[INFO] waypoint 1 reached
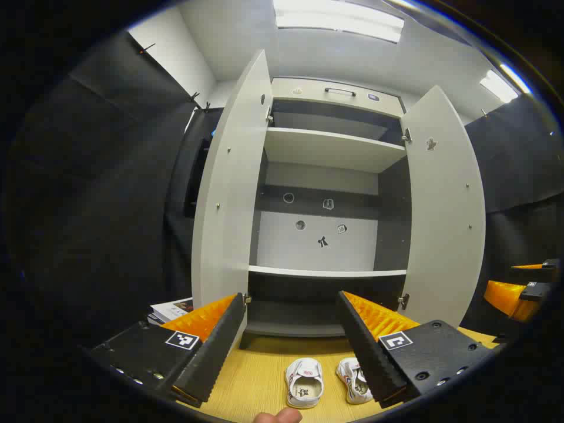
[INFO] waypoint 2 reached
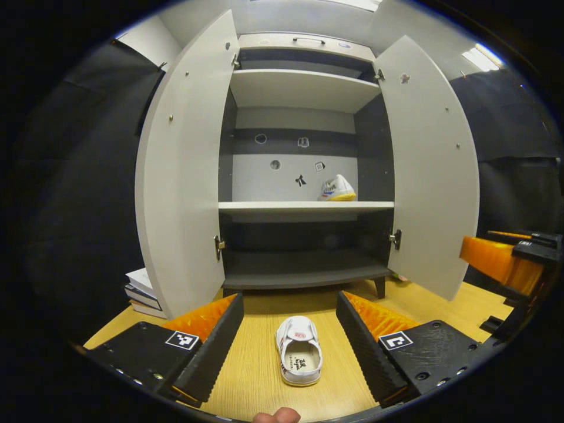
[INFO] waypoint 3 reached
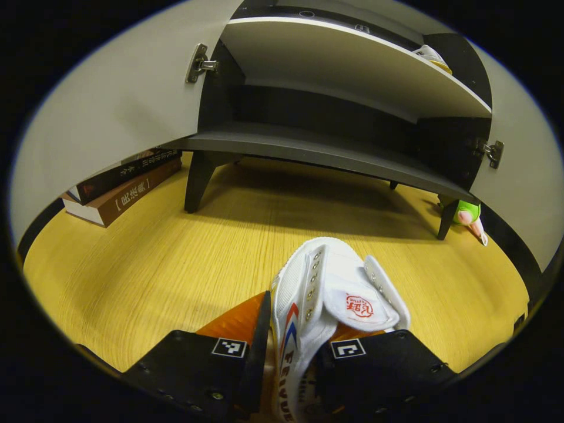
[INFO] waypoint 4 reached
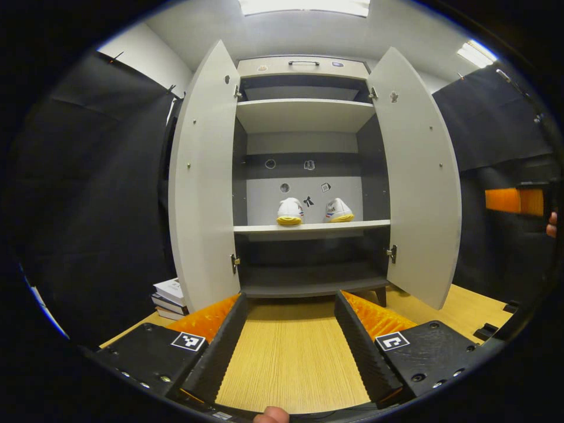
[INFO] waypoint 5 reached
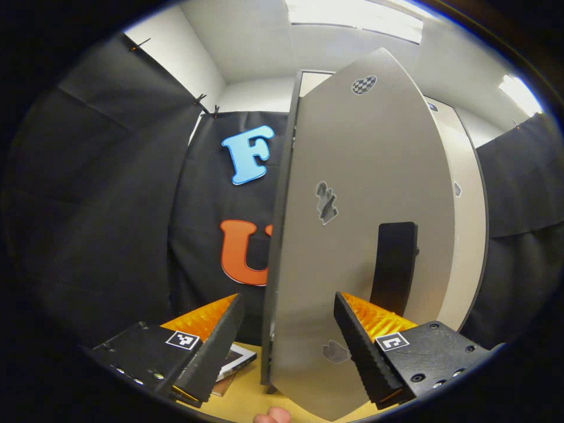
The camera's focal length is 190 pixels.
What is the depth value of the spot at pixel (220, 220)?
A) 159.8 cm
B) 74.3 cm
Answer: B)
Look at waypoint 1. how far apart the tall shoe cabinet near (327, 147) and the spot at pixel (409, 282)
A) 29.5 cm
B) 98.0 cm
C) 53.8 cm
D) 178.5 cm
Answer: C)
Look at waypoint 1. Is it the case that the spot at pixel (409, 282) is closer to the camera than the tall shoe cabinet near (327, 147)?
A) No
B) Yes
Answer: B)
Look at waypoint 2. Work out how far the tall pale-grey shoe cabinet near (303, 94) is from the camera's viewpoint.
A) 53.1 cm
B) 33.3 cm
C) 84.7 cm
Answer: A)
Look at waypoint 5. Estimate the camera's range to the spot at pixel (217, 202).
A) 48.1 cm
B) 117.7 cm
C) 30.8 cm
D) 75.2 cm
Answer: D)
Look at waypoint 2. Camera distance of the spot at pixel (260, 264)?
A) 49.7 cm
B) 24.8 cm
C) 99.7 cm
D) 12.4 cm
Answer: A)
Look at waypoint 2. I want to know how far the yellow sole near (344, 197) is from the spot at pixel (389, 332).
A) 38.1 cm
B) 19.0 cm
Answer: A)
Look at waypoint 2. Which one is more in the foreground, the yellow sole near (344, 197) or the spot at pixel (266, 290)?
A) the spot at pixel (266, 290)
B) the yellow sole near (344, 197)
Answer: B)
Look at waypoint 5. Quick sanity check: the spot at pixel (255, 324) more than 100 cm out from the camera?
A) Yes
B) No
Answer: B)
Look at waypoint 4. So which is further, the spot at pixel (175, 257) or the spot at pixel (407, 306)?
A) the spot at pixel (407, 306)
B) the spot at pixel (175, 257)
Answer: A)
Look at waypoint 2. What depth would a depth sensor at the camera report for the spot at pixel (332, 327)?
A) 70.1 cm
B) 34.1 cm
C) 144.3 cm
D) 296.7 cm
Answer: B)
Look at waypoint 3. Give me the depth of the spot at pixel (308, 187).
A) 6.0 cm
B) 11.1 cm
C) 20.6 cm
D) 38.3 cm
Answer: D)
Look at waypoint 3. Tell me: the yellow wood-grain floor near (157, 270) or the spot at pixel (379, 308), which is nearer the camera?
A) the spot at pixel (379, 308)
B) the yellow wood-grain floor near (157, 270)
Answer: A)
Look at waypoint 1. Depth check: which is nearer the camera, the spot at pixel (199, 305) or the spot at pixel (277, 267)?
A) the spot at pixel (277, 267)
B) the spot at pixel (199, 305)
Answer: B)
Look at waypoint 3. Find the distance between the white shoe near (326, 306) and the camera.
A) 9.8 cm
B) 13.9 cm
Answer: A)
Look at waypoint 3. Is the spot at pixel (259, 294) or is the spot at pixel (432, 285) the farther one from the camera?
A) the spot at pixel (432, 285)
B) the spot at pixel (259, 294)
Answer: A)
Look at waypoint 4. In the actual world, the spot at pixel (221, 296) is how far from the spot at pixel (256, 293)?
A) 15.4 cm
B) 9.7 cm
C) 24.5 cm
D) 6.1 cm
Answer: A)
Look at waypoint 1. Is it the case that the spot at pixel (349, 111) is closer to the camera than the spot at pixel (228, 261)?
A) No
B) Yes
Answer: A)
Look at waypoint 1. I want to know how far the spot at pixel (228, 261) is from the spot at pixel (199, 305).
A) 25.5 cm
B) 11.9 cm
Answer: B)
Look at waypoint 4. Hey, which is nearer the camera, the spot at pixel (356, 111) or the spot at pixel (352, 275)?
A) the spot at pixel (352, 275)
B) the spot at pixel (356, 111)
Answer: B)
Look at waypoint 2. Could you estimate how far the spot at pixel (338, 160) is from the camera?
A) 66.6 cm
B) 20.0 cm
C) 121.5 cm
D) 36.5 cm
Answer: A)
